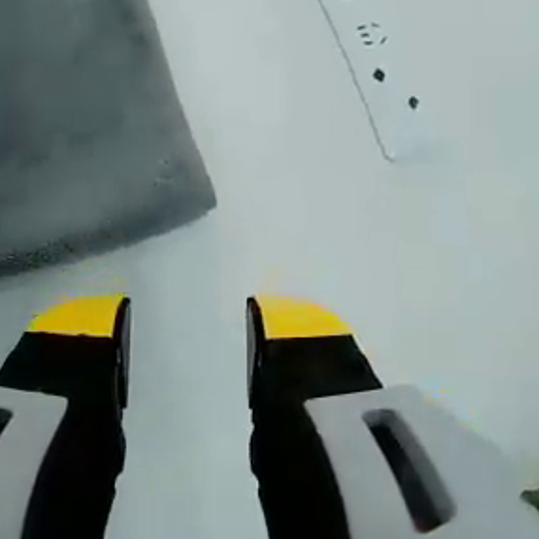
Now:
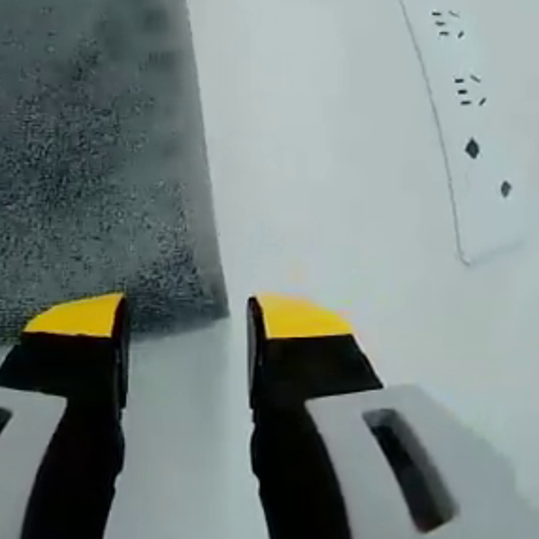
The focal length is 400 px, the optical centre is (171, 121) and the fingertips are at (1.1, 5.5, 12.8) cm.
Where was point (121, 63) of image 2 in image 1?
[108, 50]
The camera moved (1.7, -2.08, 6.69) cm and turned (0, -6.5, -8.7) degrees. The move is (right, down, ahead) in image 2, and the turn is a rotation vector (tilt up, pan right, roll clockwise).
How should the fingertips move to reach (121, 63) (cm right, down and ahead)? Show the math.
Same point in image 1: (108, 50)
Lens distortion: small
With the camera's turn undone = (108, 50) rotated by (0, 6.5, 8.7) degrees = (165, 45)
Shift in x = 165 - 121 = 44 px
Pixels from centre = 165 - 171 = -6 px
Depth = (focal length * move right - pixels from centre * move ahead) / shift = (400 * 1.7 - (-6) * 6.69) / 44 = (680 - (-40.14)) / 44 = 720.14 / 44 = 16.4 cm
Right of the camera = (x - centre x) * depth / focal length = (121 - 171) * 16.4 / 400 = -2.0 cm
Down from the camera = (y - centre y) * depth / focal length = (63 - 121) * 16.4 / 400 = -2.4 cm
Offset = (right, down, depth) - fingertips = (-2.0, -2.4, 16.4) - (1.1, 5.5, 12.8) = (-3.1, -7.9, 3.6) cm
Between the fingers? no
